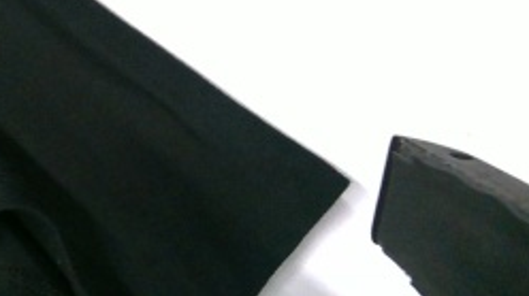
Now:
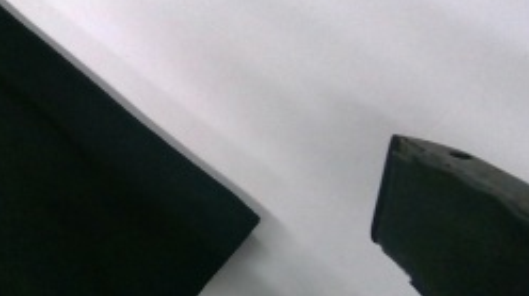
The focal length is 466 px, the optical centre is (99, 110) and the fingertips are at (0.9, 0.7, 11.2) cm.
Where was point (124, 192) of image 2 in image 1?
[227, 162]
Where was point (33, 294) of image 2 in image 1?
[152, 249]
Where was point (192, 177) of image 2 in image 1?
[284, 148]
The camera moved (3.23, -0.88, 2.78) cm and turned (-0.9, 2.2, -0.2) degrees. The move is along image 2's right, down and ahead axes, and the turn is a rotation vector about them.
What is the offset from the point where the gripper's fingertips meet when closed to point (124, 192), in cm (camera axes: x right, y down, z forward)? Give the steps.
In image 1: (227, 162)
Lens distortion: small
Without the rotation = (227, 162) rotated by (0.9, -2.2, 0.2) degrees = (208, 155)
Parallax in x = 208 − 124 = 84 px
Pixels from centre = 208 − 99 = 109 px
Depth = (focal length × move right − pixels from centre × move ahead) ÷ parallax = (466 × 3.23 − 109 × 2.78) ÷ 84 = (1505.18 − 303.02) ÷ 84 = 1202.16 ÷ 84 = 14.3 cm
Right of the camera = (x − centre x) × depth ÷ focal length = (124 − 99) × 14.3 ÷ 466 = 0.8 cm
Down from the camera = (y − centre y) × depth ÷ focal length = (192 − 110) × 14.3 ÷ 466 = 2.5 cm
From the fingertips = (right, down, depth) − fingertips = (0.8, 2.5, 14.3) − (0.9, 0.7, 11.2) = (-0.1, 1.8, 3.1) cm
Between the fingers? no
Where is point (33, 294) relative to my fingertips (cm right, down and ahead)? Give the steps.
In image 1: (152, 249)
Lens distortion: small
Without the rotation = (152, 249) rotated by (0.9, -2.2, 0.2) degrees = (133, 241)
Parallax in x = 133 − 33 = 100 px
Pixels from centre = 133 − 99 = 34 px
Depth = (focal length × move right − pixels from centre × move ahead) ÷ parallax = (466 × 3.23 − 34 × 2.78) ÷ 100 = (1505.18 − 94.52) ÷ 100 = 1410.66 ÷ 100 = 14.1 cm
Right of the camera = (x − centre x) × depth ÷ focal length = (33 − 99) × 14.1 ÷ 466 = -2.0 cm
Down from the camera = (y − centre y) × depth ÷ focal length = (294 − 110) × 14.1 ÷ 466 = 5.6 cm
From the fingertips = (right, down, depth) − fingertips = (-2.0, 5.6, 14.1) − (0.9, 0.7, 11.2) = (-2.9, 4.9, 2.9) cm
Between the fingers? no
